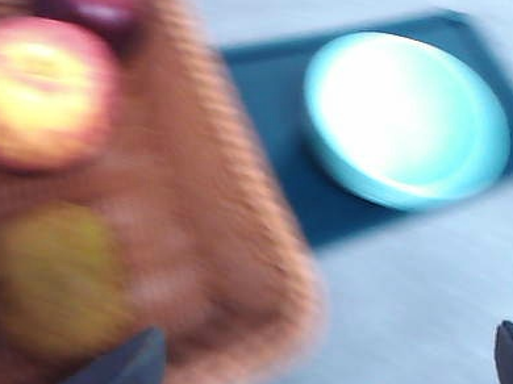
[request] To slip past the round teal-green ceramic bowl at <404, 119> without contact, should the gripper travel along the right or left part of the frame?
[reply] left
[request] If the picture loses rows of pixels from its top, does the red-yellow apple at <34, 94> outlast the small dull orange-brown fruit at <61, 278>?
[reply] no
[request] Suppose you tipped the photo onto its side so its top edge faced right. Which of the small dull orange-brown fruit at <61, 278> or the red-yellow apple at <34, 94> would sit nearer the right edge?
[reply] the red-yellow apple
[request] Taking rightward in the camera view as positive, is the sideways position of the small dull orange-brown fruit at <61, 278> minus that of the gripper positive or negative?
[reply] negative
